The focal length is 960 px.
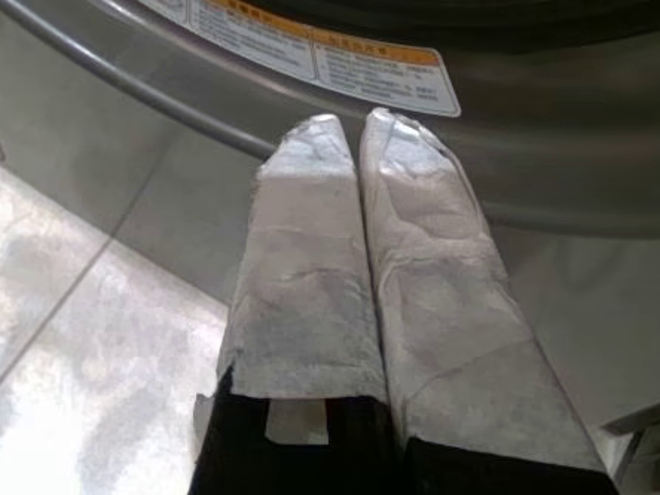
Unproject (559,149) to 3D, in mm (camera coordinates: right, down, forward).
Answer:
(90, -39, 384)

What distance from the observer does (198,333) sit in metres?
0.725

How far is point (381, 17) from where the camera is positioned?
0.369 metres

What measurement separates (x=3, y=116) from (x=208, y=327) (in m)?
0.221

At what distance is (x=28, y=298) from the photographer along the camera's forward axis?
713 mm

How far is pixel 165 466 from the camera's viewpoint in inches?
27.16

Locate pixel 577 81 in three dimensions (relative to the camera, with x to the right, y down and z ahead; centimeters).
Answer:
(9.0, -6.2, 35.7)

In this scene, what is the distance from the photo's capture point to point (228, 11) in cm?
42.8

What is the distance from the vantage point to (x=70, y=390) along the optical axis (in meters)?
0.696

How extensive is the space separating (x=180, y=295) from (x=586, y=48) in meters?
0.451

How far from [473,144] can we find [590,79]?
0.064 meters

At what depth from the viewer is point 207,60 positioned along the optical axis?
451 millimetres

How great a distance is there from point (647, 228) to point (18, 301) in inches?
19.69

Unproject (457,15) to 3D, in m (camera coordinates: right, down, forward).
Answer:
(0.045, -0.084, 0.346)

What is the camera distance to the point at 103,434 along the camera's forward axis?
2.263ft

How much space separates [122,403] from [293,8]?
39.5cm

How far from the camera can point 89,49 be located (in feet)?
1.504
